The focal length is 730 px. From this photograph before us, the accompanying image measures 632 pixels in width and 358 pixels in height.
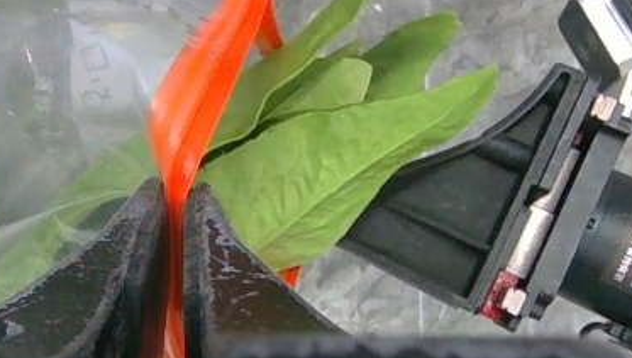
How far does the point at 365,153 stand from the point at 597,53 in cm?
12.9

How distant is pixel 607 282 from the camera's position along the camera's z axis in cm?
28.8

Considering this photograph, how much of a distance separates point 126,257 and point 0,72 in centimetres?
27.2

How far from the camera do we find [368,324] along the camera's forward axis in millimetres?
412

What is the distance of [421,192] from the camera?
0.298m

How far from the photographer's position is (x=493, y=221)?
29.5cm

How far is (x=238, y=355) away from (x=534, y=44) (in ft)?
1.578

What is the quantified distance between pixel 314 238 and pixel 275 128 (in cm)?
4.8

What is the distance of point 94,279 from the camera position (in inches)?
3.60

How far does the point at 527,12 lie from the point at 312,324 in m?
0.444

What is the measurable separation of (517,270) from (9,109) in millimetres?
233

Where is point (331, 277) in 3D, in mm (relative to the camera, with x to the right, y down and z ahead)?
(6, 52, 404)

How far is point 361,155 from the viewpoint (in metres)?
0.240

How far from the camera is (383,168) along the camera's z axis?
0.256 meters

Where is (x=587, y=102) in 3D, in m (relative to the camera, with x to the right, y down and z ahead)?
(0.098, -0.029, 0.284)

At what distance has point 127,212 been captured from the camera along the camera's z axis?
0.390 feet

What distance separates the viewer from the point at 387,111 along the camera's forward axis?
0.238 m

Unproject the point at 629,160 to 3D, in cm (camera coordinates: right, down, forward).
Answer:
(20.1, -1.4, 51.0)
